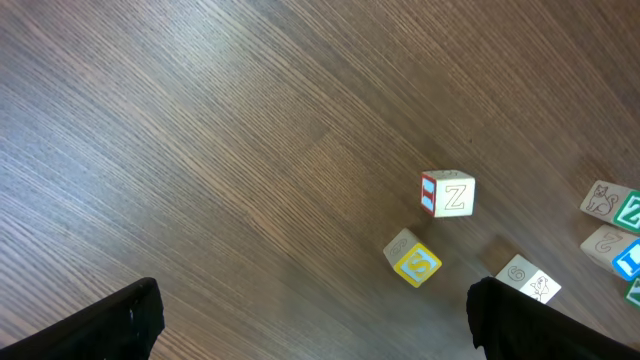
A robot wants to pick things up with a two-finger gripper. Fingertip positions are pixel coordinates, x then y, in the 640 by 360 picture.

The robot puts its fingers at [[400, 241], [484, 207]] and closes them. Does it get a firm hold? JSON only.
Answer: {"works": false, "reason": "slips"}

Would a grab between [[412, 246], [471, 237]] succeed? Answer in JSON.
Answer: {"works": false, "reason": "misses"}

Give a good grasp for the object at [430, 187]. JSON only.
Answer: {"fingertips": [[399, 168], [473, 215]]}

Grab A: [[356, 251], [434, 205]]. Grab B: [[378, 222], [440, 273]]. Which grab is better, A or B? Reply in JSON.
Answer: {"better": "B", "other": "slips"}

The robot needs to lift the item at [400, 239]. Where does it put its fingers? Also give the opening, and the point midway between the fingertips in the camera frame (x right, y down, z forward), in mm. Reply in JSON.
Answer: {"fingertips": [[367, 244], [446, 256]], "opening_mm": 72, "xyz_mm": [73, 59, 277]}

